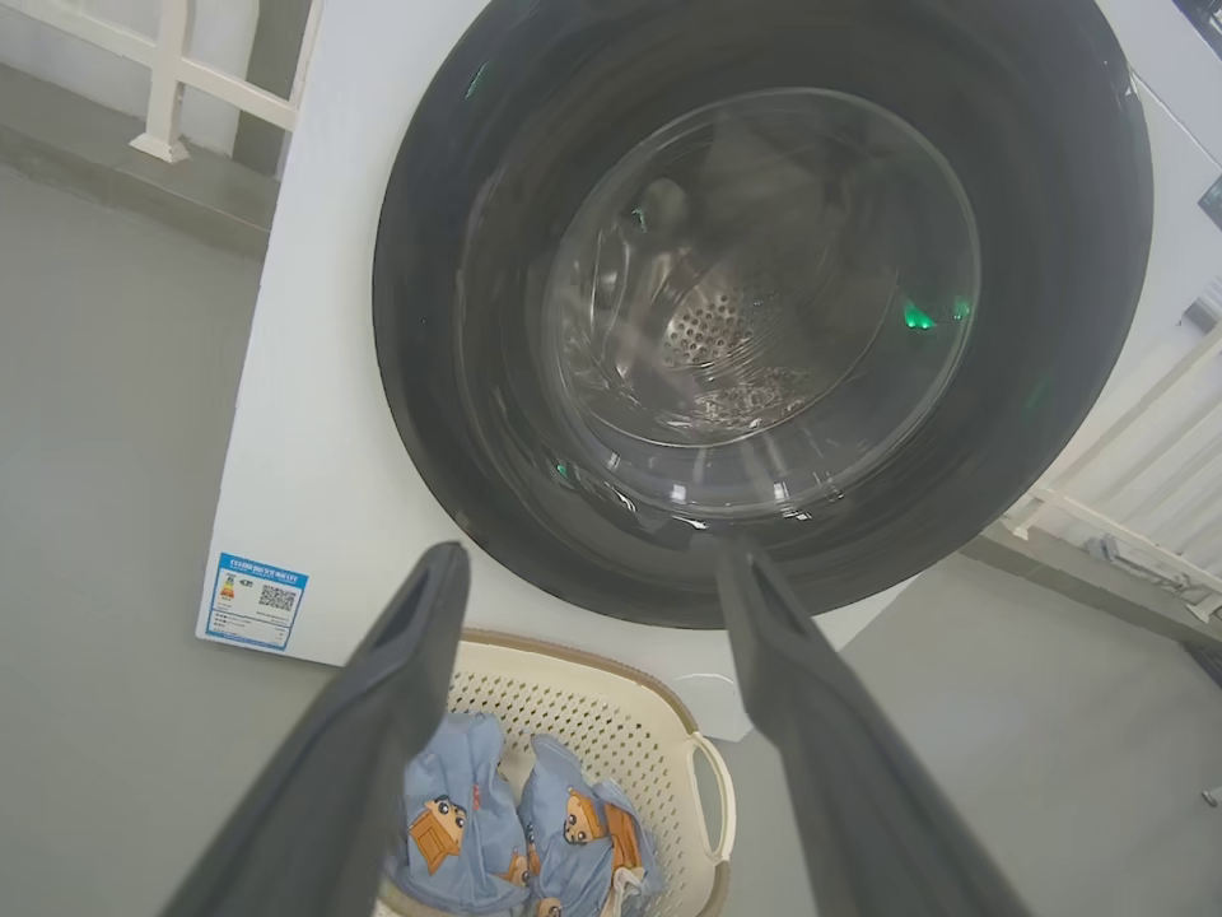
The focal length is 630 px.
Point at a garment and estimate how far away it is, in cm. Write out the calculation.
Position in the image: (586, 836)
Edges: (526, 834), (636, 819)
Apparent size = √((636 - 526)² + (834 - 819)²) = 111 px
Physical size ≈ 9.3 cm
Distance = focal length × physical size / apparent size = 630 × 9.3 / 111 = 52.8 cm
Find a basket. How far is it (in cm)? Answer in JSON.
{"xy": [556, 692], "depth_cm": 58.5}
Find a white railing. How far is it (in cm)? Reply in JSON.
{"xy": [155, 52], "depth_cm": 88.9}
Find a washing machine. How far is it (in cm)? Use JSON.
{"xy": [727, 259], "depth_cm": 43.5}
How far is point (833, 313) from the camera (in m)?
0.46
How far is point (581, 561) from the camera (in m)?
0.48
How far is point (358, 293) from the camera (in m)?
0.38
